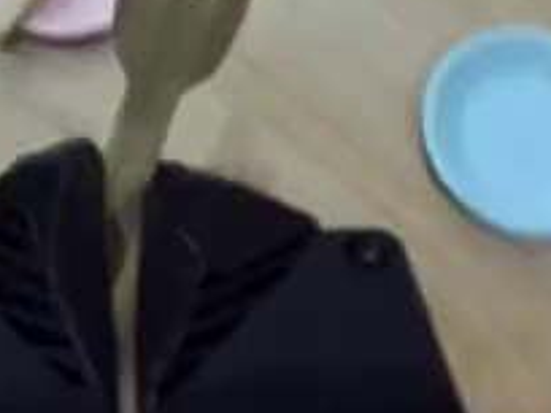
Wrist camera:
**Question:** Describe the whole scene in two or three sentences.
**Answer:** A black gripper is holding a tan utensil above a pale tabletop. A light blue plate is at the right, and part of a pink item shows at the top left. The picture is rather blurry.

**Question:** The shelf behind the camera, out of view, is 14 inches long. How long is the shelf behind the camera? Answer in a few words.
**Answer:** 14 inches

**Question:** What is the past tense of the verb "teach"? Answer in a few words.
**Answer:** Taught

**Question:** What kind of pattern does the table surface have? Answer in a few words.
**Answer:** Faint wood grain

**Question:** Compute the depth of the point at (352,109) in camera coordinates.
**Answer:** 387 mm

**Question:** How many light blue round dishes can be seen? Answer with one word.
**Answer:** One

